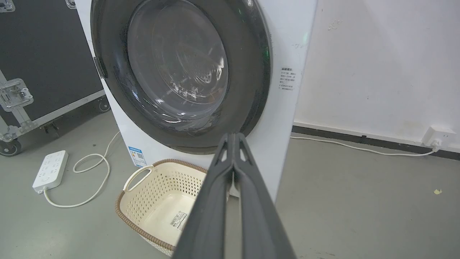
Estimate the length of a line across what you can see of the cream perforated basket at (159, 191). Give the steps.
Real span ≈ 25.8 cm
Edge pixels: (141, 235), (173, 159)
Span in pixels = √((173 − 141)² + (235 − 159)²) = 82 px
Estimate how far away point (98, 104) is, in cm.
125.6
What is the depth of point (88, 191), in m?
0.705
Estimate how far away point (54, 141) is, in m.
1.008
